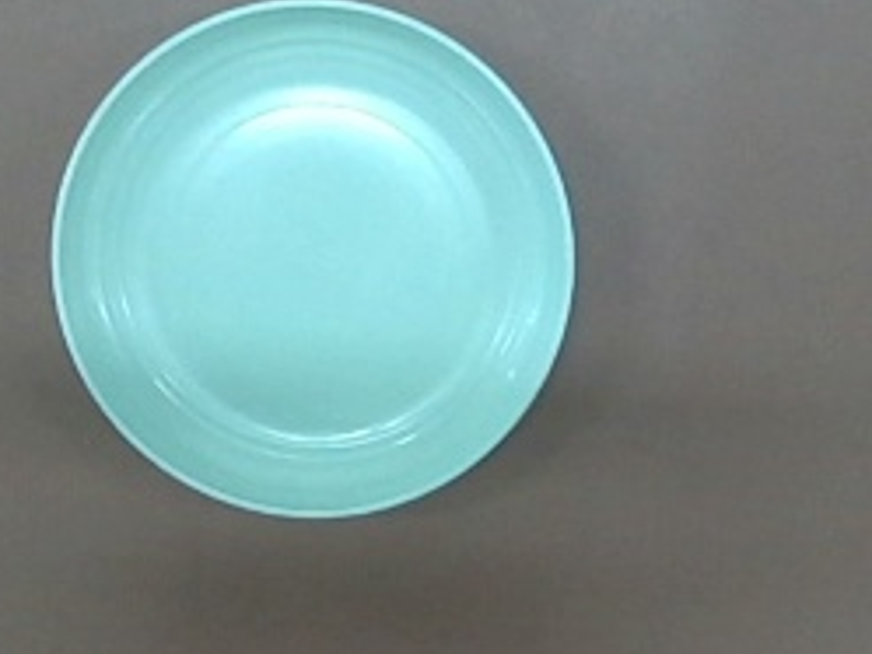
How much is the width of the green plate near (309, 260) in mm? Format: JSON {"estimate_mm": 197}
